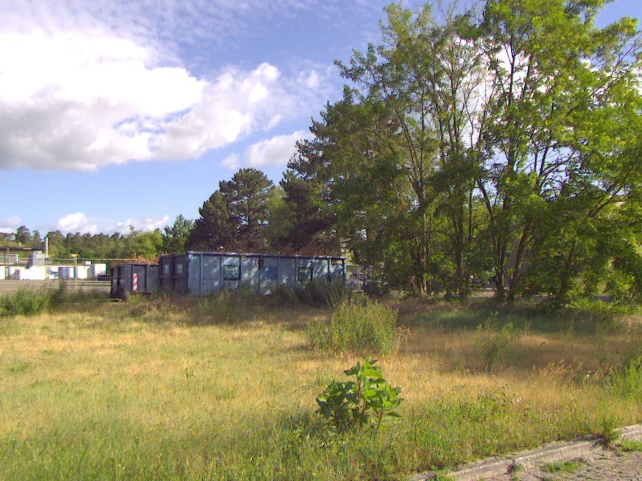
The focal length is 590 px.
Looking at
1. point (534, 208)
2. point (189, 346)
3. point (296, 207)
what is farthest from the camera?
point (296, 207)

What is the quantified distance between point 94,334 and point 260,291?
7.64 metres

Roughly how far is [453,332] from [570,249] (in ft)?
18.7

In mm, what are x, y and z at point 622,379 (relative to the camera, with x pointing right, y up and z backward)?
(3540, -1584, -7089)

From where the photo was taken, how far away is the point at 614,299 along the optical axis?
1534 cm

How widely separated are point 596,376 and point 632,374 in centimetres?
81

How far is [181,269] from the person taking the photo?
18.9 metres

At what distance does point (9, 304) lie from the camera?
47.0 ft

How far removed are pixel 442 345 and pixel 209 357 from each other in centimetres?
414

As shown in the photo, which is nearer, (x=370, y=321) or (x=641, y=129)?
(x=370, y=321)

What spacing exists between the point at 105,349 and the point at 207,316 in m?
4.84

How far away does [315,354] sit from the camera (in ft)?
31.6

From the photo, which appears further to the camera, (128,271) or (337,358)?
(128,271)

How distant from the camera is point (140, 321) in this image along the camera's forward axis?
44.2 ft

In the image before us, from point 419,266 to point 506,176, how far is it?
4.17 meters

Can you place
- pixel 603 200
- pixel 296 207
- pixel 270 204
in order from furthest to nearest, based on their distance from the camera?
1. pixel 270 204
2. pixel 296 207
3. pixel 603 200

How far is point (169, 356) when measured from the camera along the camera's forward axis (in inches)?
345

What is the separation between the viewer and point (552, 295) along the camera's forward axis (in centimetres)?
1503

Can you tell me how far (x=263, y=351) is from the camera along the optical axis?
1004 cm

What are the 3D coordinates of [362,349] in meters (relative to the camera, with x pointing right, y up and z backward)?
(0.69, -1.76, -9.85)

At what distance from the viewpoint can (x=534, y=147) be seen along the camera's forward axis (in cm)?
1685

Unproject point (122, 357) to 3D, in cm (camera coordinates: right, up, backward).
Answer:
(-310, -176, -894)

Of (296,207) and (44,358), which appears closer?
(44,358)
